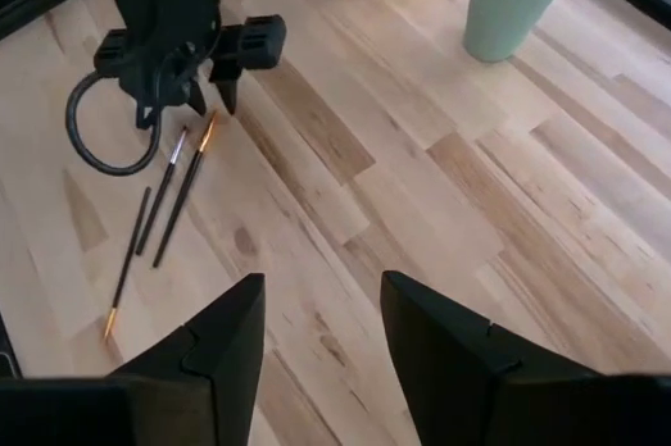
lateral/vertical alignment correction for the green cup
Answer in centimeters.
right 17.9 centimetres / up 10.0 centimetres

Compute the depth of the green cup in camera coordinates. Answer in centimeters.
36.0 centimetres

